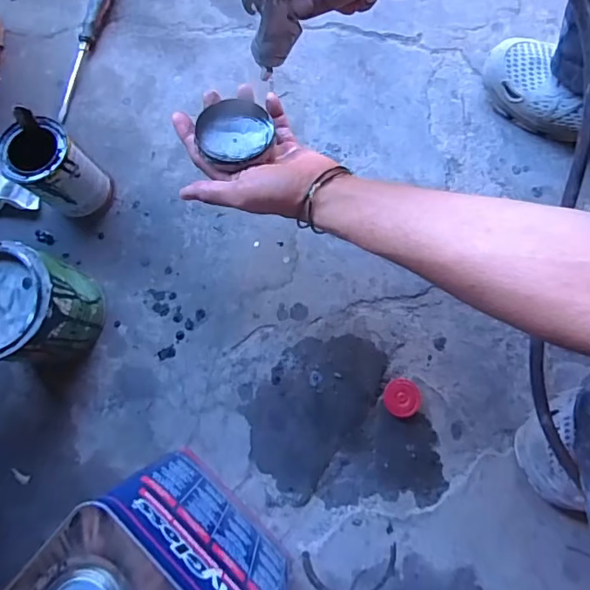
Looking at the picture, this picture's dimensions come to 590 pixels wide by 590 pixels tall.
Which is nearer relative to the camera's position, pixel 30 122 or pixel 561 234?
pixel 561 234

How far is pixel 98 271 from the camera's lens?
60.3 cm

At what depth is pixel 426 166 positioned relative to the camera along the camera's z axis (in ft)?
1.995

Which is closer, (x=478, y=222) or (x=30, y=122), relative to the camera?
(x=478, y=222)

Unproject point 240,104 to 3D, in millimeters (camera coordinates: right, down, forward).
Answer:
(-53, -190, 474)

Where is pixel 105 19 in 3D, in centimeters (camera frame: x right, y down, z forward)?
(-26.7, -38.8, 65.6)

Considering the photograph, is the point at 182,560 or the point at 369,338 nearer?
the point at 182,560

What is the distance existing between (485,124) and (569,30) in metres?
0.138

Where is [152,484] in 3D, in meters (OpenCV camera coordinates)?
(-0.108, 0.138, 0.410)

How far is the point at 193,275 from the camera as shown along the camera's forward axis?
600 millimetres

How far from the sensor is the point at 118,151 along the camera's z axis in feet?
2.039

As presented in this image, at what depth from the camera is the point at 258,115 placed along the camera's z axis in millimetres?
476

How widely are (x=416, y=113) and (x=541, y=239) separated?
356 mm

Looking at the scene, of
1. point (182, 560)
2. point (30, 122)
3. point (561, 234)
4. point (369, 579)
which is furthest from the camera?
point (369, 579)

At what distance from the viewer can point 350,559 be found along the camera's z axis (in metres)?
0.563

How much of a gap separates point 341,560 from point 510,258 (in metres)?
0.380

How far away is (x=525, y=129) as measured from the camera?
0.606 meters

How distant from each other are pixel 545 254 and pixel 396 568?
390 millimetres

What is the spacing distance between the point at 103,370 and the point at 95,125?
31.0 cm

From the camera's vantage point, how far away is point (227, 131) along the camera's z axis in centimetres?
47.5

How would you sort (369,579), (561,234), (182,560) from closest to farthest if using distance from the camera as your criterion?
1. (561,234)
2. (182,560)
3. (369,579)

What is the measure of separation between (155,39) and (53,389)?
0.465 metres

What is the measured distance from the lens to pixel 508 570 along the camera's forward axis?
0.565 meters
